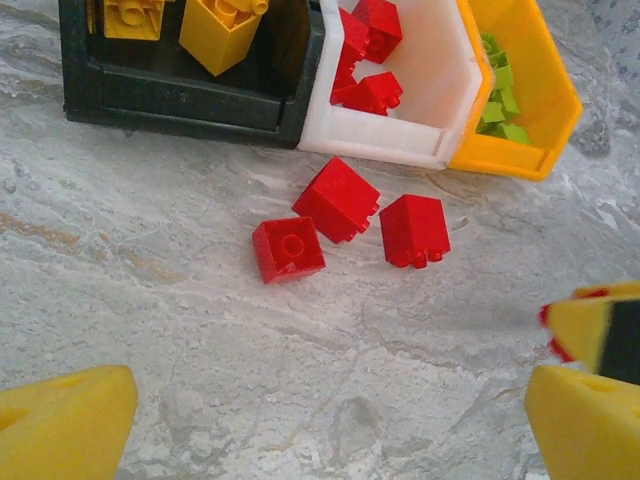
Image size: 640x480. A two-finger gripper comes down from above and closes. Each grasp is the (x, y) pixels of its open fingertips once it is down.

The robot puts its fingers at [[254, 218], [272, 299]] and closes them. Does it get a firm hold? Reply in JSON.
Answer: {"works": true}

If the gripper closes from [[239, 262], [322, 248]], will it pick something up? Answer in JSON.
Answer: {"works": true}

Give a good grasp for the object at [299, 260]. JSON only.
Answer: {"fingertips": [[235, 265], [326, 251]]}

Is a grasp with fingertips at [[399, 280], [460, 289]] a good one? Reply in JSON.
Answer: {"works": false, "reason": "slips"}

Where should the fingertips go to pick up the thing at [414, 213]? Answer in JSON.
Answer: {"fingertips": [[383, 188], [396, 291]]}

